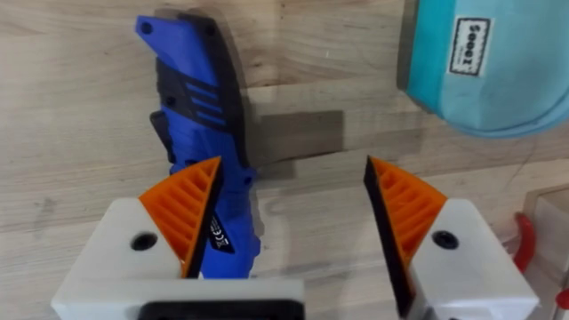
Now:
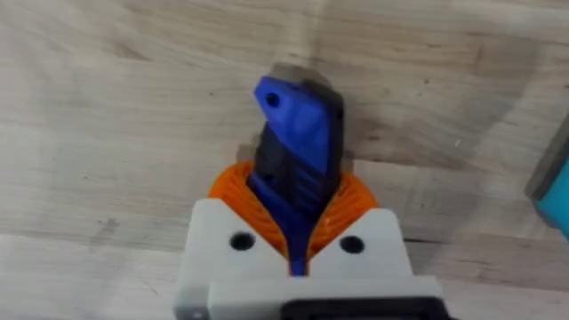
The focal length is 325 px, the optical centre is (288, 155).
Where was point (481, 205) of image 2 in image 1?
[367, 107]
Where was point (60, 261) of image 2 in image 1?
[8, 257]
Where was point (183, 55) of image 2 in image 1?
[71, 22]
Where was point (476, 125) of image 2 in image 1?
[336, 35]
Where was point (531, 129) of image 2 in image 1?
[380, 29]
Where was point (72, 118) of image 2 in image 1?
out of view
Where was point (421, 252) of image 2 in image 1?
[336, 163]
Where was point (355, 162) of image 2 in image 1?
[250, 90]
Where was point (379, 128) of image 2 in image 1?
[259, 54]
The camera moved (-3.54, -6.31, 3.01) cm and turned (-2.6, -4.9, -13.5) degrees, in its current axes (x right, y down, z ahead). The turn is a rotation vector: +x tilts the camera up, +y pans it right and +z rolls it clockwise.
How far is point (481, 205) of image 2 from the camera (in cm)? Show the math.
Same point in image 1: (367, 107)
Lens distortion: small
Corrected for the turn = (367, 107) rotated by (2.6, 4.9, 13.5) degrees = (409, 114)
Disparity in y = 114 - 205 = -91 px
Pixels from centre = 114 - 155 = -41 px
Depth = (focal length * move down - pixels from centre * move ahead) / disparity = (325 * (-6.31) - (-41) * 3.01) / (-91) = (-2050.75 - (-123.41)) / (-91) = -1927.34 / (-91) = 21.2 cm
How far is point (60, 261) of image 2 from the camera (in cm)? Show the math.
Same point in image 1: (8, 257)
Lens distortion: small
Corrected for the turn = (8, 257) rotated by (2.6, 4.9, 13.5) degrees = (42, 175)
Disparity in y = 175 - 261 = -86 px
Pixels from centre = 175 - 155 = 20 px
Depth = (focal length * move down - pixels from centre * move ahead) / disparity = (325 * (-6.31) - 20 * 3.01) / (-86) = (-2050.75 - 60.2) / (-86) = -2110.95 / (-86) = 24.5 cm
